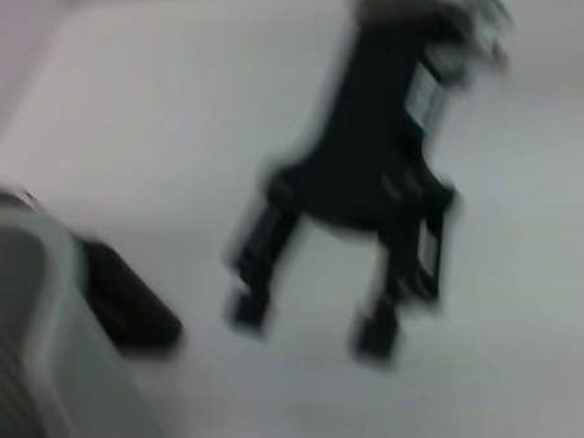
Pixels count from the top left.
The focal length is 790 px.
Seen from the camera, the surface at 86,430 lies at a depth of 10.5 inches.
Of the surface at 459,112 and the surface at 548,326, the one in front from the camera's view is the surface at 548,326.
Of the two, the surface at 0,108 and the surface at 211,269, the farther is the surface at 0,108.
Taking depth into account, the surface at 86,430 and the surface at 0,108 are 18.8 inches apart.
